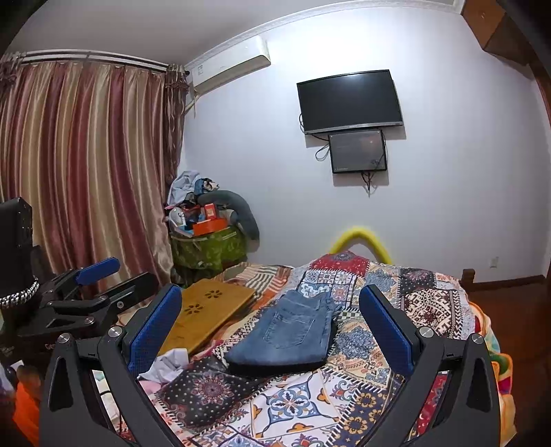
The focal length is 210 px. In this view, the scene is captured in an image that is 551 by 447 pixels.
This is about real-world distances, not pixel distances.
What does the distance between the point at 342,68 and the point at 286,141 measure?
2.532 ft

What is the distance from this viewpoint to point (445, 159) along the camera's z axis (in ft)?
3.444

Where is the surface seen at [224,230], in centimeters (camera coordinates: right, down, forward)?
(-36.4, 0.7, 170.3)

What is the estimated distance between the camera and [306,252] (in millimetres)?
1732

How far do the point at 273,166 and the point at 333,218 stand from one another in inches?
24.86

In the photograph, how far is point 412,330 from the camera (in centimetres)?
7.3

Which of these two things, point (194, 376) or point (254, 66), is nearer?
point (194, 376)

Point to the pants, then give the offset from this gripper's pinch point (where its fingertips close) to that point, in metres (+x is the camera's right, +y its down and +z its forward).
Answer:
(293,334), offset (0.058, 0.223, 0.352)

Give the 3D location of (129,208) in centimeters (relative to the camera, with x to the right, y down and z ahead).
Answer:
(-112.7, -16.8, 145.2)

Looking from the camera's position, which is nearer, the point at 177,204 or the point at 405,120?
the point at 405,120

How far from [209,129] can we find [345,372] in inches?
84.19

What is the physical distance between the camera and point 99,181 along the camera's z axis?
4.023 ft

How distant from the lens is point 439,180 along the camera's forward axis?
3.658 feet

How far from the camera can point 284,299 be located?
2.078 ft

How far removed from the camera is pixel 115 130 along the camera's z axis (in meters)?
1.306

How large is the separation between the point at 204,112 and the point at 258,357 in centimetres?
216.5

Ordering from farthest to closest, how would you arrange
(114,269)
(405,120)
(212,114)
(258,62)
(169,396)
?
(212,114) → (258,62) → (405,120) → (169,396) → (114,269)

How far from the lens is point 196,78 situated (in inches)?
65.42
